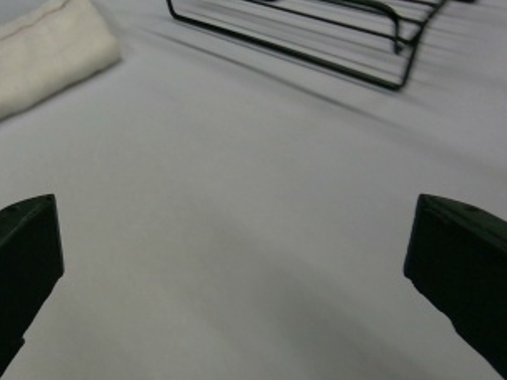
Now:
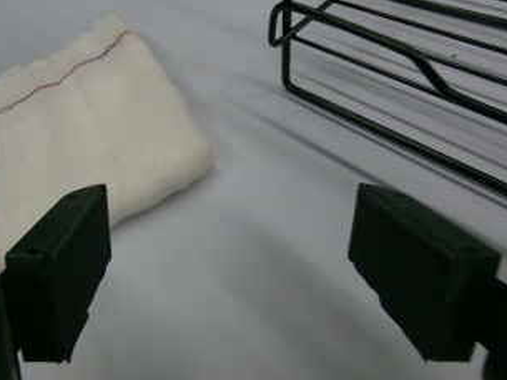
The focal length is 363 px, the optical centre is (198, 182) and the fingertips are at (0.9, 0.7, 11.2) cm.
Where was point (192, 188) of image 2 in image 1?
[109, 69]
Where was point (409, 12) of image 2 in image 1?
out of view
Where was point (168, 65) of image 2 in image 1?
[105, 13]
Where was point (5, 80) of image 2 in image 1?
[1, 27]
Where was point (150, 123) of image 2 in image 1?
[84, 35]
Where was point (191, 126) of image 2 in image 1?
[108, 35]
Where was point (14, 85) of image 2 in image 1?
[6, 29]
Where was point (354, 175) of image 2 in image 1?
[217, 58]
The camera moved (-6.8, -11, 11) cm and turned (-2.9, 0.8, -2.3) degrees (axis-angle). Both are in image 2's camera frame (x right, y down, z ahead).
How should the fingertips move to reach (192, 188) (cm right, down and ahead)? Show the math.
Same point in image 1: (109, 69)
Lens distortion: small
With the camera's turn undone = (109, 69) rotated by (2.9, -0.8, 2.3) degrees = (107, 44)
Disparity in y = 44 - 188 = -144 px
Pixels from centre = 44 - 182 = -138 px
Depth = (focal length · move down - pixels from centre · move ahead) / disparity = (363 · (-11) - (-138) · 11) / (-144) = (-3993 - (-1518)) / (-144) = -2475 / (-144) = 17.2 cm
Right of the camera = (x - centre x) · depth / focal length = (192 - 198) · 17.2 / 363 = -0.3 cm
Down from the camera = (y - centre y) · depth / focal length = (188 - 182) · 17.2 / 363 = 0.3 cm
From the fingertips = (right, down, depth) - fingertips = (-0.3, 0.3, 17.2) - (0.9, 0.7, 11.2) = (-1.2, -0.4, 6.0) cm
Between the fingers? no
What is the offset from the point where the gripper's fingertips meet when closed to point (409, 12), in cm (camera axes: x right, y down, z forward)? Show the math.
Same point in image 1: out of view, so can't triangulate
Depth ≈ 22.0 cm
Right of the camera ≈ 12.9 cm
Down from the camera ≈ -10.5 cm
From the fingertips = (right, down, depth) - fingertips = (12.9, -10.5, 22.0) - (0.9, 0.7, 11.2) = (12.0, -11.2, 10.8) cm
Between the fingers? no
